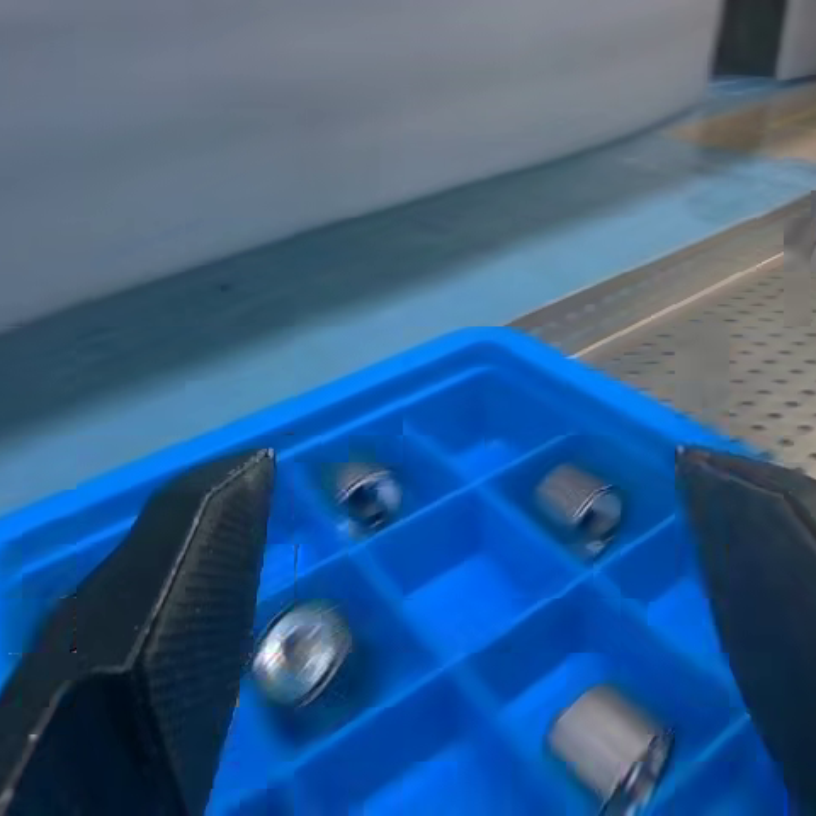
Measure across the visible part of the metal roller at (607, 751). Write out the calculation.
Actual size ≈ 2.4 cm
Edge pixels: (584, 782), (640, 711)
Size in pixels = √((640 - 584)² + (782 - 711)²) = 90 px
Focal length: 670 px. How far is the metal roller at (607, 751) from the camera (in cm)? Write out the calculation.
Distance from the camera = focal length × actual size / size in pixels = 670 × 2.4 / 90 = 17.9 cm
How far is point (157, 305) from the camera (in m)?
0.534
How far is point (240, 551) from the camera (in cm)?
8.8
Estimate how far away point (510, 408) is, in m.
0.297
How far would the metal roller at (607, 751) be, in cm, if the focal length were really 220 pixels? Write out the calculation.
Distance from the camera = focal length × actual size / size in pixels = 220 × 2.4 / 90 = 5.9 cm
